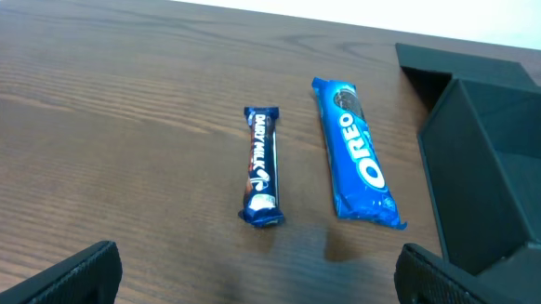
From the wrist camera view, how far is the blue snack bar at (363, 202) from the fingertips? Answer: About 16.9 centimeters
